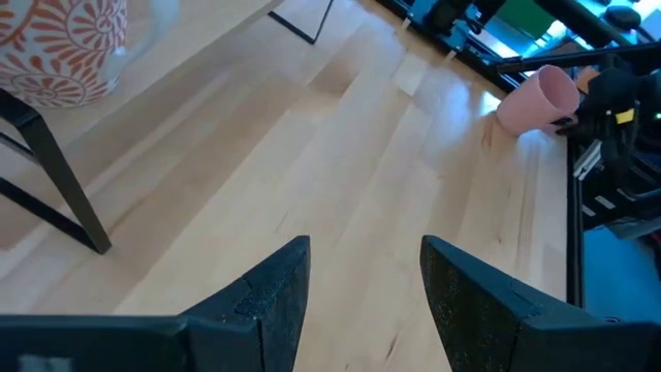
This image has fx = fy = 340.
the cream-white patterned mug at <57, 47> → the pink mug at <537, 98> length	64.2 centimeters
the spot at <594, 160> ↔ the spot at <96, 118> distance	78.0 centimeters
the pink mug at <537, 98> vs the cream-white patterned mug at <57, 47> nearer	the cream-white patterned mug
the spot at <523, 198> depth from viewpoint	54.6 centimeters
